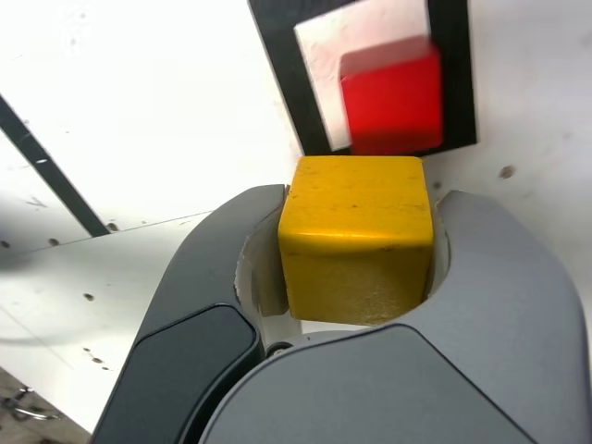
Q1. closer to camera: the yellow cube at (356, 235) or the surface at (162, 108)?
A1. Should be the yellow cube at (356, 235).

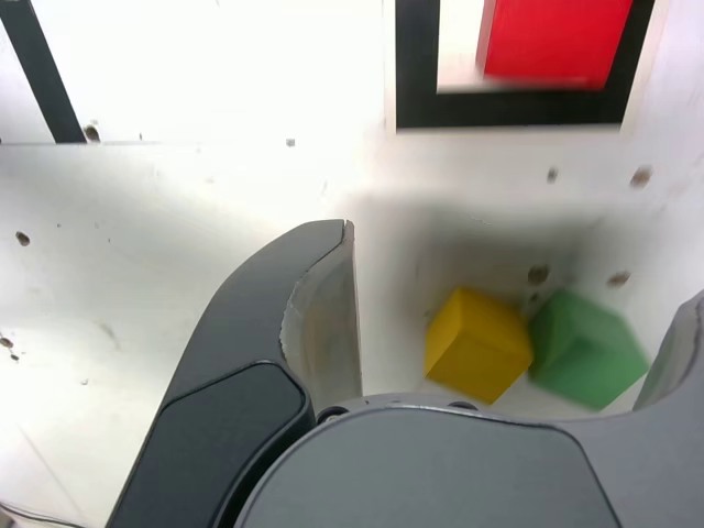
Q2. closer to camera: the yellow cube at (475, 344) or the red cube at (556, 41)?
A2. Should be the red cube.

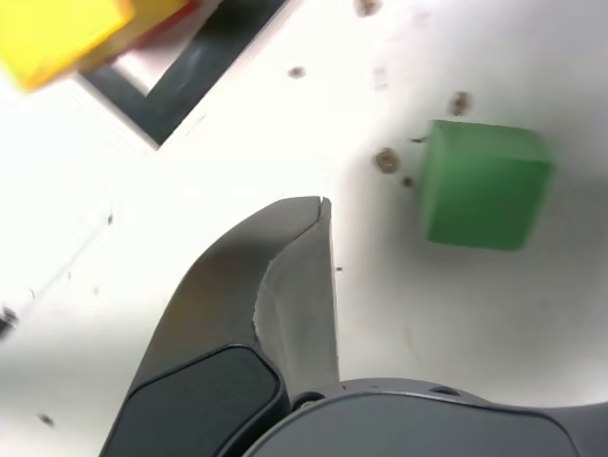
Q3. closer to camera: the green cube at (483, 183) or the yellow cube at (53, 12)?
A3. Should be the yellow cube.

